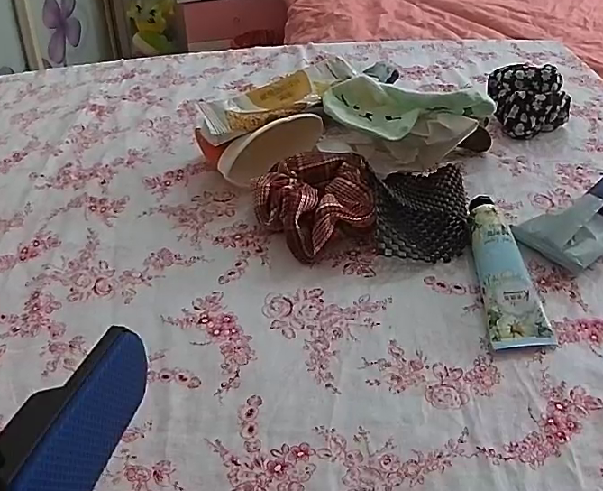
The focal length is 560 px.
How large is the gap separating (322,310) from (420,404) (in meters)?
0.083

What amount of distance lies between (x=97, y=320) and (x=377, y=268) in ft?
0.576

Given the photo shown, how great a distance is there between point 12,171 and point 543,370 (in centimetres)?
47.0

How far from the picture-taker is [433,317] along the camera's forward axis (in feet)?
1.008

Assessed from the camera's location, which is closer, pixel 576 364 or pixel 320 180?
pixel 576 364

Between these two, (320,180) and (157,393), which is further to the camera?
(320,180)

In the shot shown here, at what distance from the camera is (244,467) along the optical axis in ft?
0.805

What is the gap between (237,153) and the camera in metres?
0.394

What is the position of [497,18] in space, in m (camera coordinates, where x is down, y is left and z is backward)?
(-0.689, -0.594, -1.522)

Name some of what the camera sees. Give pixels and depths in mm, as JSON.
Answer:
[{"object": "dark spotted scrunchie", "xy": [528, 99], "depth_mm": 435}, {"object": "floral cloth", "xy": [22, 269], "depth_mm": 362}, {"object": "pale tube", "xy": [508, 278], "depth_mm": 304}, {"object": "red plaid scrunchie", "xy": [315, 206], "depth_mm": 346}, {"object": "blue-and-teal wrapper", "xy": [589, 215], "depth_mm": 316}, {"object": "tipped paper cup", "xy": [274, 144], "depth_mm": 408}]

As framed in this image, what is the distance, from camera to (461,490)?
0.737 ft

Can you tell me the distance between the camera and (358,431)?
0.256 m

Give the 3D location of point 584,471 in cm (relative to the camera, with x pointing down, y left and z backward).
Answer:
(11.0, -12.6, -21.9)

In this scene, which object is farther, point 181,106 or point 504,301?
point 181,106

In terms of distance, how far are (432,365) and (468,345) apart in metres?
0.024

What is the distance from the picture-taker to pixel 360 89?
0.398 metres

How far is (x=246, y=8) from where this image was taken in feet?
6.766

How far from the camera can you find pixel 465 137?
15.50 inches
